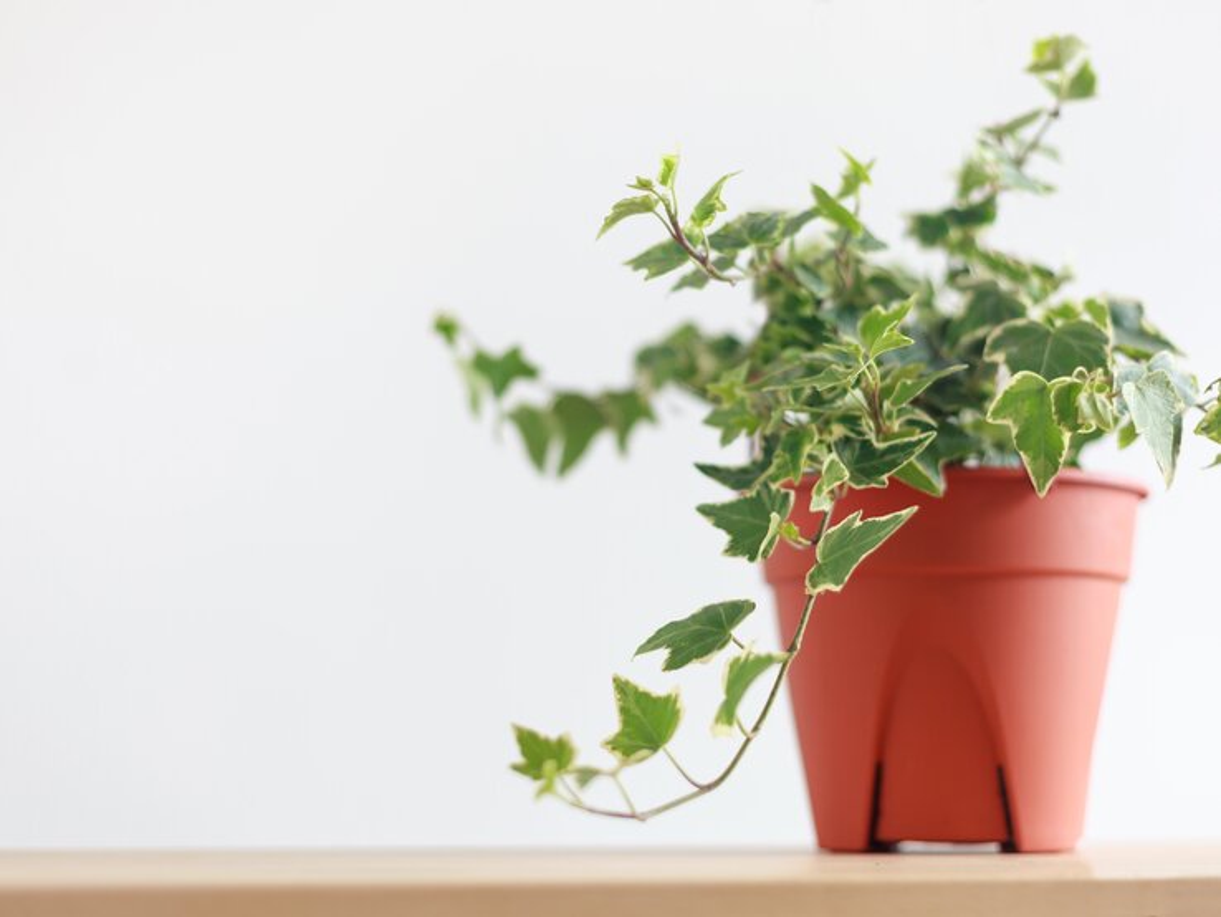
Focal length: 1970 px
Q1. Which is farther out, the spot at pixel [333, 533] or the pot rim at [1059, 477]?
a: the spot at pixel [333, 533]
b: the pot rim at [1059, 477]
A1. a: the spot at pixel [333, 533]

Q2. Give me the depth of the terracotta pot at [962, 661].
a: 13.5 inches
b: 7.0 inches
c: 26.2 inches
A2. c: 26.2 inches

Q3. How far is the spot at pixel [483, 393] from where the picture was taken?
a: 21.9 inches
b: 32.2 inches
A3. b: 32.2 inches

Q4. Estimate the distance between the camera and the leaf with white edge at [1049, 346].
a: 25.2 inches
b: 15.4 inches
A4. a: 25.2 inches

Q5. From where this photo was taken, how far away is the potted plant at [885, 500]?
a: 26.0 inches
b: 123.9 inches
c: 56.7 inches
d: 11.9 inches
A5. a: 26.0 inches

Q6. Distance of the spot at pixel [333, 426] from the lens?
a: 33.2 inches
b: 22.8 inches
A6. a: 33.2 inches

